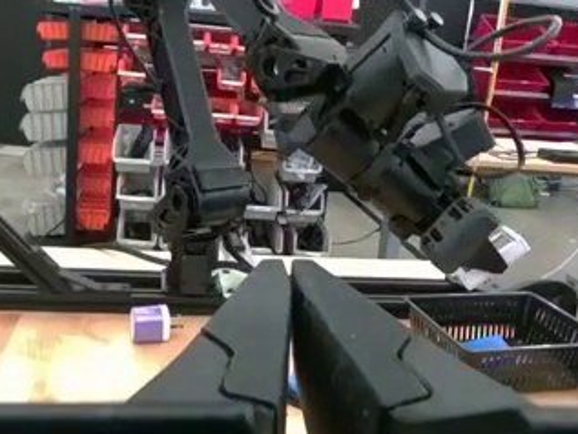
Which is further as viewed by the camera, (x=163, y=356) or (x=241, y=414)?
(x=163, y=356)

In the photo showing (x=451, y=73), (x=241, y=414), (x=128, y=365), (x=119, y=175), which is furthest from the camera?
(x=119, y=175)

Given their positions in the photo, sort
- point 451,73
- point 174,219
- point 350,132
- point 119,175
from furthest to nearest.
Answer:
1. point 119,175
2. point 174,219
3. point 350,132
4. point 451,73

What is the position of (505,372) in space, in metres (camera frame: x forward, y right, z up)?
(0.549, 0.188, -0.136)

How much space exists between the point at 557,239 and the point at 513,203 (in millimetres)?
813

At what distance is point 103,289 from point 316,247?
6.045ft

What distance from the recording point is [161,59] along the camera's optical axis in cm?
60.1

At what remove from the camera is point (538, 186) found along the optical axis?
16.076ft

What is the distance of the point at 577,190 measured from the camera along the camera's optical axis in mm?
5126

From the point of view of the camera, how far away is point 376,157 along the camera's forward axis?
0.471m

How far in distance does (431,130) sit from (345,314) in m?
0.423

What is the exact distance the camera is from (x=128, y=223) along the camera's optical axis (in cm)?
239.4

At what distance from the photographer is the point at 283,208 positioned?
2294 millimetres

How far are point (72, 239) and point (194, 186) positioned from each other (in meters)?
2.141

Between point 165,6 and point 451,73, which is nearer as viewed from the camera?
point 451,73

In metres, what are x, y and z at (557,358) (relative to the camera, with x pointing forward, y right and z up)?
(0.557, 0.235, -0.124)

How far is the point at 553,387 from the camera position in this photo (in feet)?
1.872

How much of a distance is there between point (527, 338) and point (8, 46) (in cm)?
365.7

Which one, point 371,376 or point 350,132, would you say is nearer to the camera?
point 371,376

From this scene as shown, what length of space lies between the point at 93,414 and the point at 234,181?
57.9 cm

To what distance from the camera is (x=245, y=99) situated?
7.277ft

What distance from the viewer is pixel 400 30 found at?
42.9cm

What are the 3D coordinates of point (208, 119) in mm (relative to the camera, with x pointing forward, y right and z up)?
(612, -86, 103)
